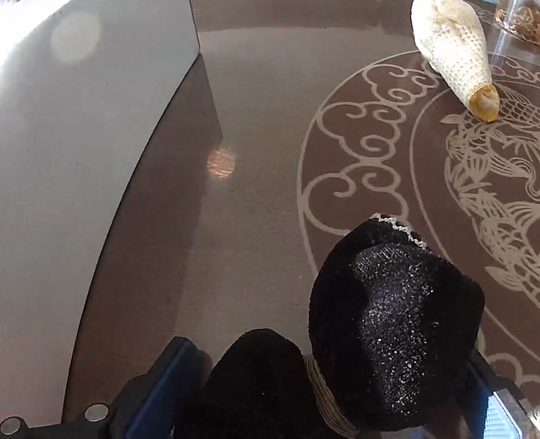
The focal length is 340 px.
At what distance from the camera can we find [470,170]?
15.6 centimetres

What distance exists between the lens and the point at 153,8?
0.171 metres

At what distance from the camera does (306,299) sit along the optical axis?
128 mm

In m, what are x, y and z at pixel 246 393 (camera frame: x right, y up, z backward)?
(-0.008, -0.048, -0.087)

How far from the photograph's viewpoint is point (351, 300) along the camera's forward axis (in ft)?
0.266

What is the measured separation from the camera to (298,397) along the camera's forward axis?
0.286ft

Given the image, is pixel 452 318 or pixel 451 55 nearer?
pixel 452 318

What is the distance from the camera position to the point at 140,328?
0.129 m

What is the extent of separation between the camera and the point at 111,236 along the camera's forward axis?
158mm

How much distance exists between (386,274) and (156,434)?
0.076 metres

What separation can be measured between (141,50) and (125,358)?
0.520ft

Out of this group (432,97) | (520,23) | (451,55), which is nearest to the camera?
(451,55)

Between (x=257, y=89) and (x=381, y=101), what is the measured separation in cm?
7.9

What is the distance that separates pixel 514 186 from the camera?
0.482 feet

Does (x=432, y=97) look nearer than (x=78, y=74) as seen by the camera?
No

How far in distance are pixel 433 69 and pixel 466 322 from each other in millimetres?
210

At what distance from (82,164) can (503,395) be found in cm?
17.5

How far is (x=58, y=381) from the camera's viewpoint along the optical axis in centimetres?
11.1

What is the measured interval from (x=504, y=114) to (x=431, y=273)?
0.180 m

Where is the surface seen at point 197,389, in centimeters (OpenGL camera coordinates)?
(-2.7, -5.9, -10.8)

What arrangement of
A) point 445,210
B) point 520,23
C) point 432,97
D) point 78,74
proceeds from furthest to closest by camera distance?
point 520,23
point 432,97
point 445,210
point 78,74

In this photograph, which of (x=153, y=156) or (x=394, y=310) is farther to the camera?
(x=153, y=156)

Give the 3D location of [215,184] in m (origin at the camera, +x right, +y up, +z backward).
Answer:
(-0.027, 0.017, -0.167)
